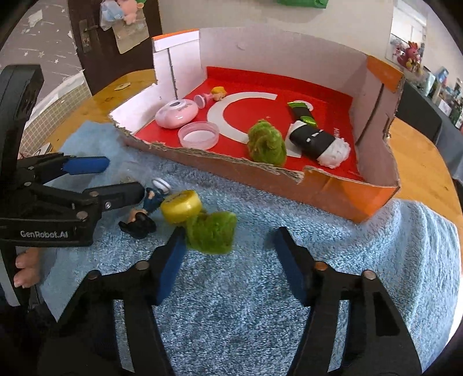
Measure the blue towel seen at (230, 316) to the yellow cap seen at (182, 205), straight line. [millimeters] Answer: 78 millimetres
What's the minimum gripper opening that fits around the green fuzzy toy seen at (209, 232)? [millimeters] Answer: 29 millimetres
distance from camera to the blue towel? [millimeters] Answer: 89 millimetres
